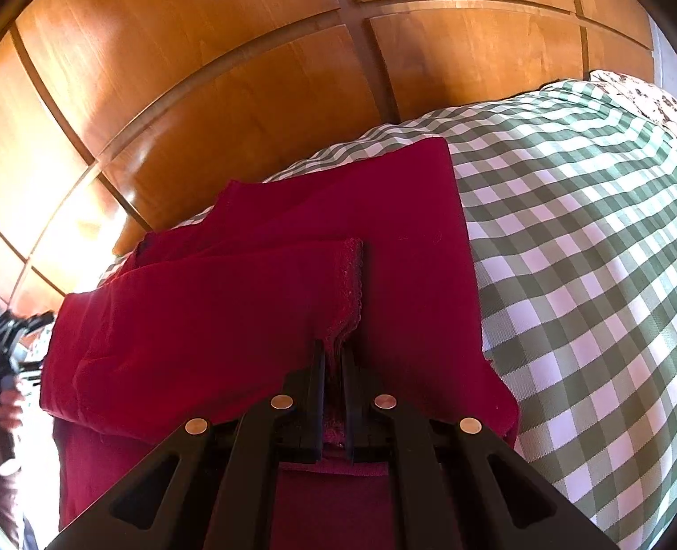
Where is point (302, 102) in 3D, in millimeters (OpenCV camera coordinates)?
(-42, -205, 278)

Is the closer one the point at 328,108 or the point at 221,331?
the point at 221,331

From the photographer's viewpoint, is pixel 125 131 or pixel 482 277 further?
pixel 125 131

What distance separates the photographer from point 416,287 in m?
0.12

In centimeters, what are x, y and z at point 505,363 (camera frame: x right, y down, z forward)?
(7.6, 4.0, 10.4)

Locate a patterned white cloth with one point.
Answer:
(644, 96)

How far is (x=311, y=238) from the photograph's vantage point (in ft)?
0.48

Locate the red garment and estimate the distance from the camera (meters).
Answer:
(252,296), 0.136 meters

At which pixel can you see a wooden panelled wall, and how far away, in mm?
(243, 74), 239 mm

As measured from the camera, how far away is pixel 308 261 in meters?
0.13

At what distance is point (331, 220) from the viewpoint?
14.8cm

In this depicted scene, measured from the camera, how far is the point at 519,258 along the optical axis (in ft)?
0.43

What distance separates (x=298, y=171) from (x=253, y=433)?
243 mm

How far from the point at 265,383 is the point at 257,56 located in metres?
0.32

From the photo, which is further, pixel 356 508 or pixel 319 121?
pixel 319 121

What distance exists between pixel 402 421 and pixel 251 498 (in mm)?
44

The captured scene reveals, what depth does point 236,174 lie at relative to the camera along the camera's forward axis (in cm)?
33.4

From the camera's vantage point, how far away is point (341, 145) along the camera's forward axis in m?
0.27

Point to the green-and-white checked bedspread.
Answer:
(577,252)

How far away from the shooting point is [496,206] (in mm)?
156

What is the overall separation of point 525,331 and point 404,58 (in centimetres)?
31.7
